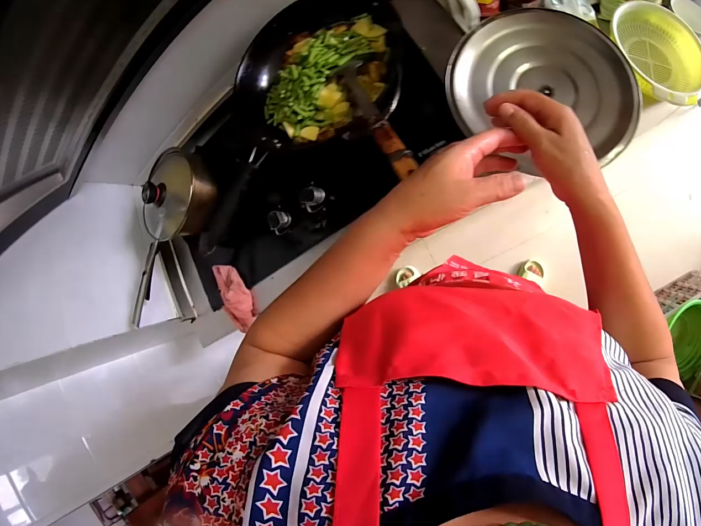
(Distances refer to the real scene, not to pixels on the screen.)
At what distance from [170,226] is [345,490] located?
675mm

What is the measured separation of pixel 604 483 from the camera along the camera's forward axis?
0.112 meters

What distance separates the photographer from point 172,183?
25.45 inches

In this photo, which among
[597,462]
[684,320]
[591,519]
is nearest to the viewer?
[591,519]

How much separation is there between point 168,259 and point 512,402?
3.107 feet

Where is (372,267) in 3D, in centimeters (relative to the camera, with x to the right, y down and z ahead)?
(1.9, 0.4, 30.0)

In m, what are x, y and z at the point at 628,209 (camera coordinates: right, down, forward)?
(1.132, -0.244, 1.051)

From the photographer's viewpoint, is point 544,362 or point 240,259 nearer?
point 544,362

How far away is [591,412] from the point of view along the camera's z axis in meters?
0.155

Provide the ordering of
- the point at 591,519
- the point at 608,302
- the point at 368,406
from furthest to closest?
1. the point at 608,302
2. the point at 368,406
3. the point at 591,519

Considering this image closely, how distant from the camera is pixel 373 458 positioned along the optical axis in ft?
0.520

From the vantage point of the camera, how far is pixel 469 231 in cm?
130.5

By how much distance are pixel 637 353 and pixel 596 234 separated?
0.144 m

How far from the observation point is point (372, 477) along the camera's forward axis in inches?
5.84

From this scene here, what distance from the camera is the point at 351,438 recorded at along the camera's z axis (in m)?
0.173

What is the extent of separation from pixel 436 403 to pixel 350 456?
61 millimetres

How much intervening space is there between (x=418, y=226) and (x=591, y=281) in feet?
0.640

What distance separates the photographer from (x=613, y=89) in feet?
1.182

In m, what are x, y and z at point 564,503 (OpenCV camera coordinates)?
(0.097, 0.116, 0.108)

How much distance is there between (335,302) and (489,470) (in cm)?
20.4

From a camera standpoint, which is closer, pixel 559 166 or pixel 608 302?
pixel 559 166

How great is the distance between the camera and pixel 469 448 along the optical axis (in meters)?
0.146

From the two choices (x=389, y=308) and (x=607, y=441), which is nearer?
(x=607, y=441)
